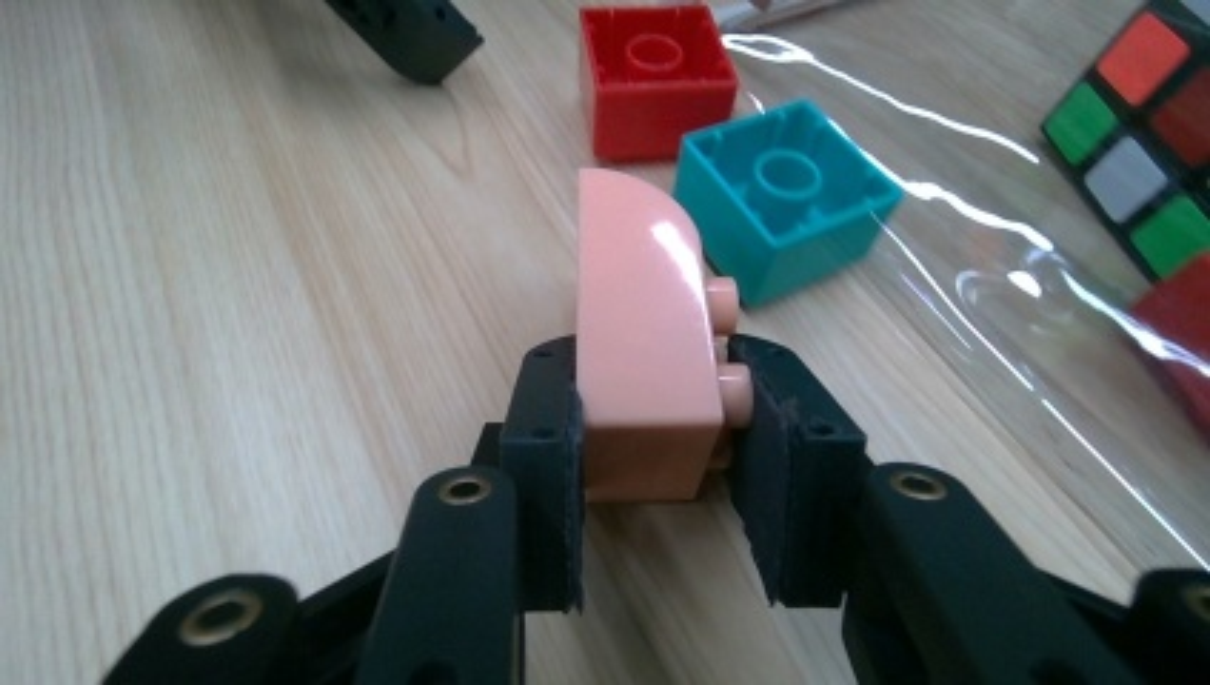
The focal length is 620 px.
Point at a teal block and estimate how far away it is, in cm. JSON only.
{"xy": [786, 195], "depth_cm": 11.6}
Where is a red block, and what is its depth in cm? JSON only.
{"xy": [657, 78], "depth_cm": 13.7}
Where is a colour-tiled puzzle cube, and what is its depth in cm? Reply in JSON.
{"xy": [1140, 129], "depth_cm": 13.6}
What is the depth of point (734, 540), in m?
0.104
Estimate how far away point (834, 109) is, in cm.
16.5
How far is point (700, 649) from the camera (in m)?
0.095
